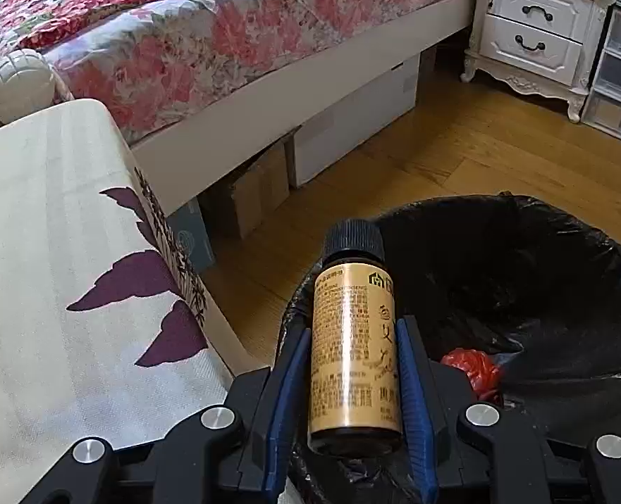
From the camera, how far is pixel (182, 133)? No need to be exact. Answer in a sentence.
Looking through the camera, pixel (182, 133) is about 70 centimeters away.
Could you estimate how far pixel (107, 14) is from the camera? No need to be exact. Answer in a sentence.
The camera sees pixel (107, 14) at a depth of 52 centimeters.
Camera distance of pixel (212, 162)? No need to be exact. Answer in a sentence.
From the lens, pixel (212, 162) is about 80 centimeters away.
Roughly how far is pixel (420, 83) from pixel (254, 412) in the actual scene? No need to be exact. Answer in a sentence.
The vector from pixel (420, 83) to pixel (254, 412) has a length of 170 centimeters.
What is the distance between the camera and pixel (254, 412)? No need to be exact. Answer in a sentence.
In this image, the depth of pixel (254, 412) is roughly 9 centimeters.
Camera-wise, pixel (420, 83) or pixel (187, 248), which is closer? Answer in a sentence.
Between pixel (420, 83) and pixel (187, 248), the lens is nearest to pixel (187, 248).
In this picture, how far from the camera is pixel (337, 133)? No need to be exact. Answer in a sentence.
Relative to the camera, pixel (337, 133) sits at a depth of 118 centimeters.
